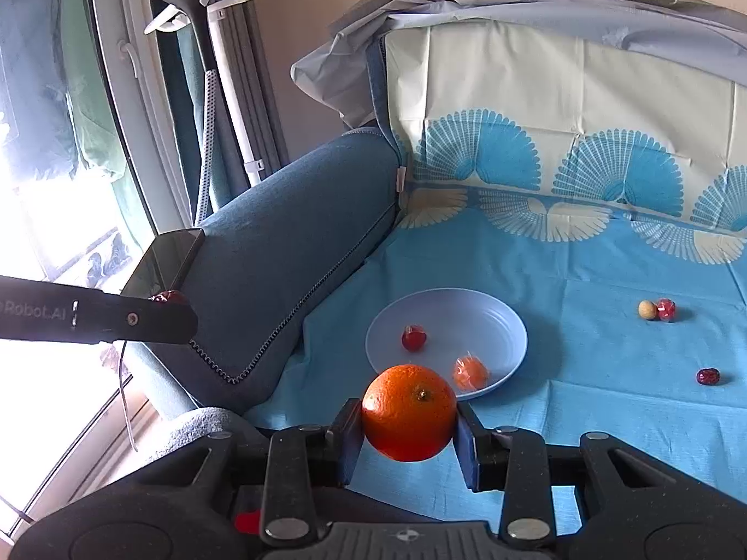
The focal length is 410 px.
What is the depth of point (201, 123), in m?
0.84
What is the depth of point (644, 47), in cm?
54.3
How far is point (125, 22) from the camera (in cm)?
70.9
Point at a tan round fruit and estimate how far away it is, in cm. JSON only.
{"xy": [648, 310], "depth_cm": 50.3}
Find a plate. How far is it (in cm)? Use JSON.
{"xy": [463, 322], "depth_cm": 54.5}
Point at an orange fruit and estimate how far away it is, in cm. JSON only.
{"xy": [408, 408], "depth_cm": 12.6}
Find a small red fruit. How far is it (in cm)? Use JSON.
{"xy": [414, 336], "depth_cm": 50.8}
